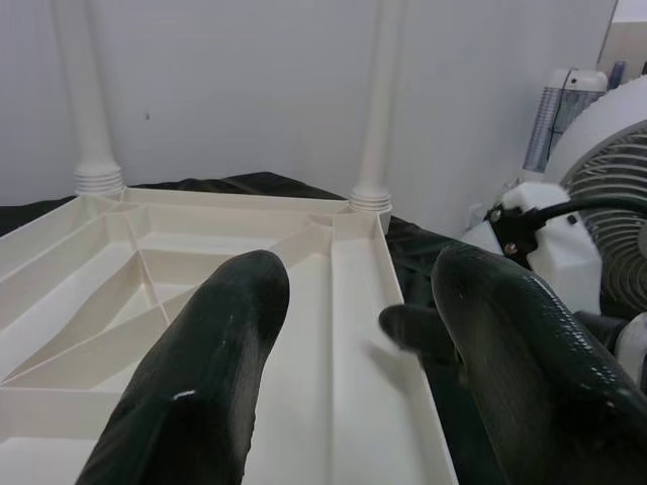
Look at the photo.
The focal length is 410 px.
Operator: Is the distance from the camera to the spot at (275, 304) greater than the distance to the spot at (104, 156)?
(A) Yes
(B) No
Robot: (B) No
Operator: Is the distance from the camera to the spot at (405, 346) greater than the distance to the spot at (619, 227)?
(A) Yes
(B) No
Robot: (B) No
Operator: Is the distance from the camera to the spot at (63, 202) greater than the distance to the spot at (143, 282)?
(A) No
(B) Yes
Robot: (B) Yes
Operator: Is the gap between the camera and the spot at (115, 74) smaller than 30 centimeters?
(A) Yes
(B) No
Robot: (B) No
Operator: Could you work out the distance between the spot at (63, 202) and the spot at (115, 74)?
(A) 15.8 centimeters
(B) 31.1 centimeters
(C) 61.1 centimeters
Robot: (A) 15.8 centimeters
